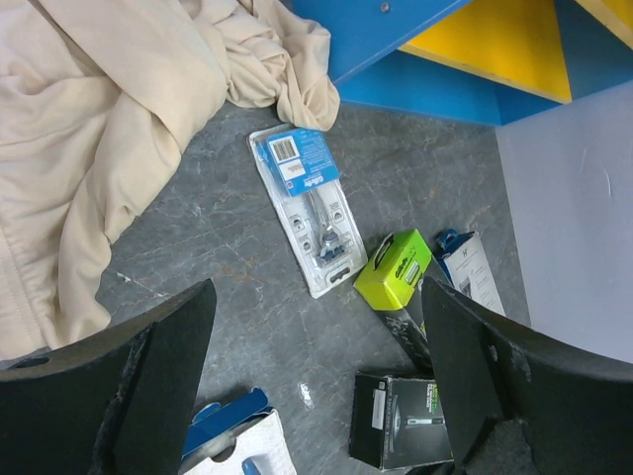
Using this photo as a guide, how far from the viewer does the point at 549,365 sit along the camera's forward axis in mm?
66

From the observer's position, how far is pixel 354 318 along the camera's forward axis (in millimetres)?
484

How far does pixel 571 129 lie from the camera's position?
2.379 ft

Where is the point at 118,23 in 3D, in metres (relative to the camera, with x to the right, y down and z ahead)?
(-0.164, -0.174, 0.309)

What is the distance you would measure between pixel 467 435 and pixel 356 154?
0.454 m

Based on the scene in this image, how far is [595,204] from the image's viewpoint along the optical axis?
2.331ft

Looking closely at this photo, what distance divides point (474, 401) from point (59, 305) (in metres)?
0.287

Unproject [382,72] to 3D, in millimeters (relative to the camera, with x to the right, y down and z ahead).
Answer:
(88, -244, 567)

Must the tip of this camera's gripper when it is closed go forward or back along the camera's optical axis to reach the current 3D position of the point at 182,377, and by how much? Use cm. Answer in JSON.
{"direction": "back", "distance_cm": 3.5}

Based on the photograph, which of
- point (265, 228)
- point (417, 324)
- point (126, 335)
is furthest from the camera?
point (417, 324)

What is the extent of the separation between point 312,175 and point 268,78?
0.113 meters

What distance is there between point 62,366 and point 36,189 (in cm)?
26.8

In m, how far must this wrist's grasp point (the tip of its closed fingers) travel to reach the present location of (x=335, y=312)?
0.325

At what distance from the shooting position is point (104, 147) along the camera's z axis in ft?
0.975

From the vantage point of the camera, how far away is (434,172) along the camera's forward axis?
0.637 metres

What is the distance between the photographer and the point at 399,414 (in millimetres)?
438

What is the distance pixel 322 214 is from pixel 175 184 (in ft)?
0.542

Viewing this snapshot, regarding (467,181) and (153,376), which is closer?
(153,376)

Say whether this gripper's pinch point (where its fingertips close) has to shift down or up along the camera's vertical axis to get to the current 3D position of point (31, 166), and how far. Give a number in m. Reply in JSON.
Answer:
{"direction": "up", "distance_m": 0.071}

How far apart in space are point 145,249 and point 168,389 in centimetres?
26.3

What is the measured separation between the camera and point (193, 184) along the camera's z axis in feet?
1.225

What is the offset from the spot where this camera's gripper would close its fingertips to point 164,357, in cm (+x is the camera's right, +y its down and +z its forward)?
(-4.0, 1.3, -4.8)

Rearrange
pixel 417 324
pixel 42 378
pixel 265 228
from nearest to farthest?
pixel 42 378, pixel 265 228, pixel 417 324

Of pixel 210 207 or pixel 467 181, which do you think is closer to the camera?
pixel 210 207

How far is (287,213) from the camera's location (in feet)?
1.440

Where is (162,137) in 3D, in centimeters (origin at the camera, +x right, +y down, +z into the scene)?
(-13.3, -8.5, 32.2)

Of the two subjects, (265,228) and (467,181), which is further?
(467,181)
